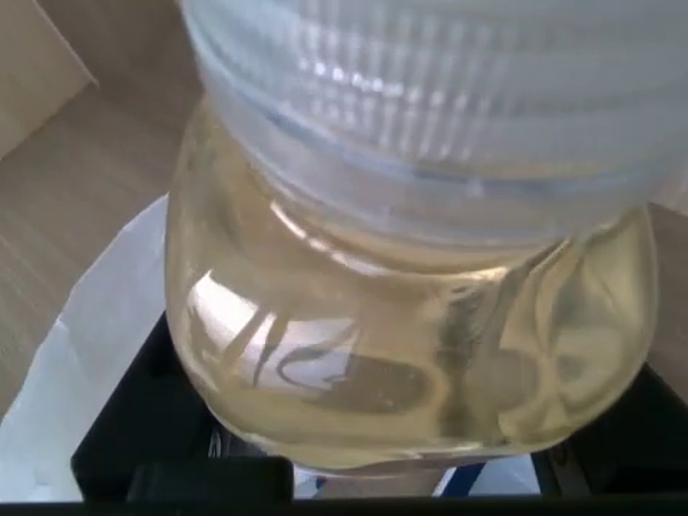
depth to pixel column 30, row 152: 50.2 centimeters.
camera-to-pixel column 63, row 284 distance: 40.3 centimeters.
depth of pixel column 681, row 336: 32.5 centimeters.
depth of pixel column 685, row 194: 32.0 centimeters.
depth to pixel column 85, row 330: 29.4 centimeters.
